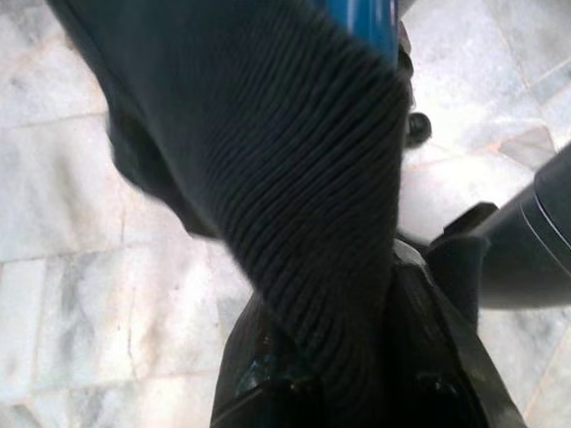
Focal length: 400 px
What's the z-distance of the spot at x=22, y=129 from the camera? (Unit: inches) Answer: Somewhere near 37.2 inches.
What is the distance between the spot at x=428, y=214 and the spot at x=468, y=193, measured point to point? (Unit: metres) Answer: Roughly 0.079 metres in a straight line.
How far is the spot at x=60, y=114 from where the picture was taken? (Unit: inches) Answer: The depth is 36.4 inches.
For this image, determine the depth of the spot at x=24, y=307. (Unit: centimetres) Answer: About 89.0 centimetres.
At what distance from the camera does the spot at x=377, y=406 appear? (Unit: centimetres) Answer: The camera is 5.8 centimetres from the spot at x=377, y=406.
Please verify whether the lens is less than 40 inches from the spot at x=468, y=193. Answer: Yes.
